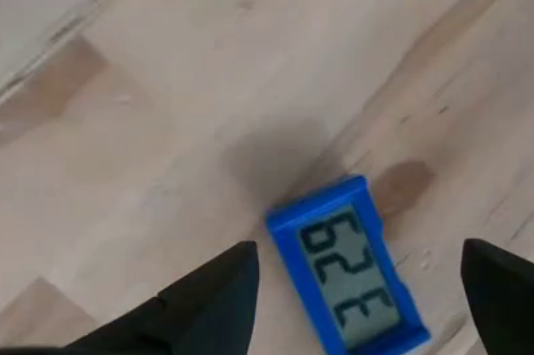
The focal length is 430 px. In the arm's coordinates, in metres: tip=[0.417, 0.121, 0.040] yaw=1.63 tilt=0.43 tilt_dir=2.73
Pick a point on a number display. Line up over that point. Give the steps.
Number display: at (346, 279)
Going straight down, the gripper lands at: (340, 241)
Offset right in the image ~ 0.003 m
Offset up in the image ~ -0.012 m
Image right, in the arm's axes = (cos(yaw), sin(yaw)) = (cos(1.63), sin(1.63)) = (-0.059, 0.998)
Image up, in the arm's axes = (-sin(yaw), cos(yaw)) = (-0.998, -0.059)
Move = offset right * image right + offset up * image up = 0.003 * (-0.059, 0.998) + (-0.012) * (-0.998, -0.059) = (0.012, 0.004) m
New position = tip + move = (0.417, 0.121) + (0.012, 0.004) = (0.429, 0.125) m
Length of the move = sqrt(0.012**2 + 0.004**2) = 0.013 m
Already lined up (within 0.02 m)? 0.013 < 0.02, so yes
